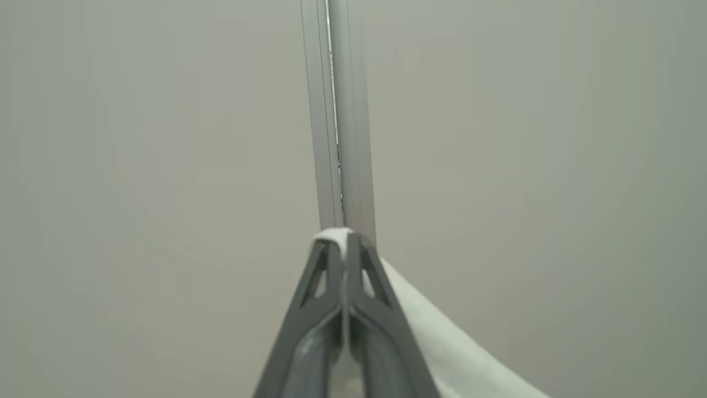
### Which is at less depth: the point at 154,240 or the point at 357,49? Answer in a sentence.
Measured from the camera, the closer of the point at 154,240 and the point at 357,49 is the point at 154,240.

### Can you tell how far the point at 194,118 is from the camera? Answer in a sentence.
From the lens, the point at 194,118 is about 40 centimeters away.

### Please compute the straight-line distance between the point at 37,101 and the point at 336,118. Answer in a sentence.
In the real scene, the point at 37,101 and the point at 336,118 are separated by 29 centimeters, point to point.

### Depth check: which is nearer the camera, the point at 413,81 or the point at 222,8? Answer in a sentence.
Between the point at 413,81 and the point at 222,8, the one more in the foreground is the point at 222,8.

